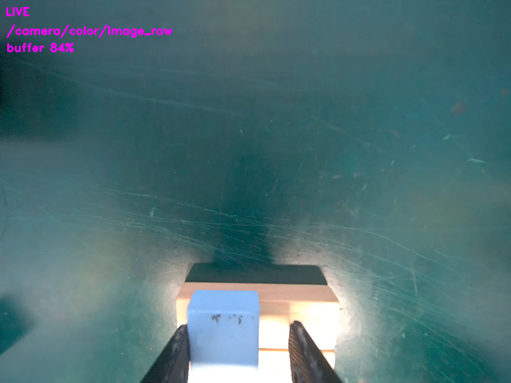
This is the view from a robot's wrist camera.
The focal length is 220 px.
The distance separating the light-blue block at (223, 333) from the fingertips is 0.4 inches.
